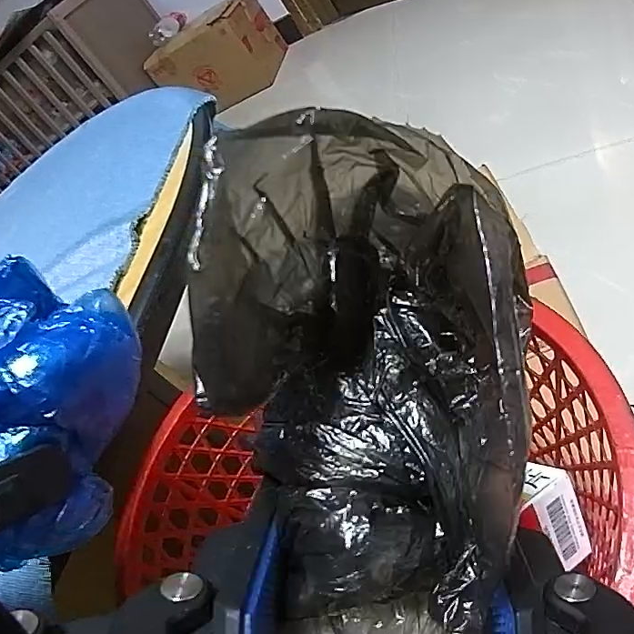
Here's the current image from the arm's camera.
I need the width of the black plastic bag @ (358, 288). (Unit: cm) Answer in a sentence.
I'd put it at 5.7 centimetres.

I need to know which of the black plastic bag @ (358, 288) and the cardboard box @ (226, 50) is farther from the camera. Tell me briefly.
Farther: the cardboard box

